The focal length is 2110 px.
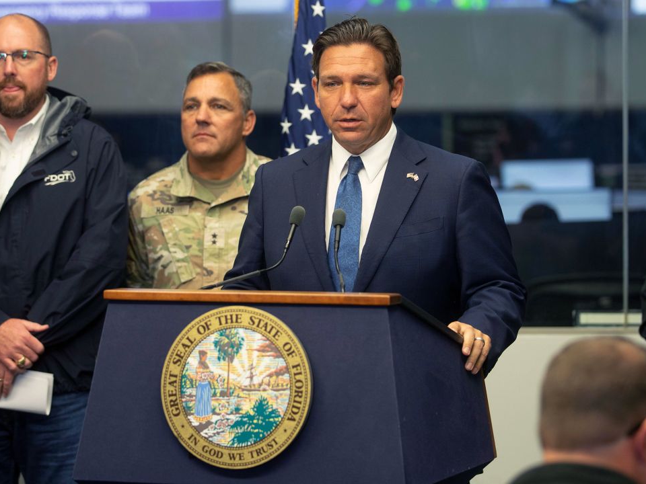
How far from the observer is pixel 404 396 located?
4190 mm

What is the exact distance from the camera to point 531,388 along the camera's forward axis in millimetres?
10751

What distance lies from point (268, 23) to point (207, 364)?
23.2 ft

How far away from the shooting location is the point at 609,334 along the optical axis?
10.8 metres

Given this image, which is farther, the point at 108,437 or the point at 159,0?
the point at 159,0

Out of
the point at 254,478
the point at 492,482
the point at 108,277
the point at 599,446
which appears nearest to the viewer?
the point at 599,446

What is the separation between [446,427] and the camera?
4497 millimetres

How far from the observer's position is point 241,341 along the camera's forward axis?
427 cm

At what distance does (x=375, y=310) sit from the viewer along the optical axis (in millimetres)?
4218

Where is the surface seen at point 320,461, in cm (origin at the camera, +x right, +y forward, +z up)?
(0, 420, -44)

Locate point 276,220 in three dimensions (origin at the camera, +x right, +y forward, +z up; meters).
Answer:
(-0.13, 5.73, 0.06)

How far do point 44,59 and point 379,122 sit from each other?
278cm

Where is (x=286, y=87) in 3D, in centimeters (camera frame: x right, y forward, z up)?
(-17, 1003, 74)

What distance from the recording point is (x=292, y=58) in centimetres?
1000

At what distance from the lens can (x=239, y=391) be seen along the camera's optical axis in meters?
4.23

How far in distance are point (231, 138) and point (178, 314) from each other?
13.9 feet

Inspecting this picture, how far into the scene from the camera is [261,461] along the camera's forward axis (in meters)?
4.21

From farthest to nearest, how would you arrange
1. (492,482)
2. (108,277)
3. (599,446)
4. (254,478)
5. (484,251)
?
(492,482) → (108,277) → (484,251) → (254,478) → (599,446)

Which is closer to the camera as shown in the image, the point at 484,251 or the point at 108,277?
the point at 484,251

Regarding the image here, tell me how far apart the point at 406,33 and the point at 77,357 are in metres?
4.07

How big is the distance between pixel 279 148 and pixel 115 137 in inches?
34.6

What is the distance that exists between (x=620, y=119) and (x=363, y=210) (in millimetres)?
5532

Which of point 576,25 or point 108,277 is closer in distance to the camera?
point 108,277
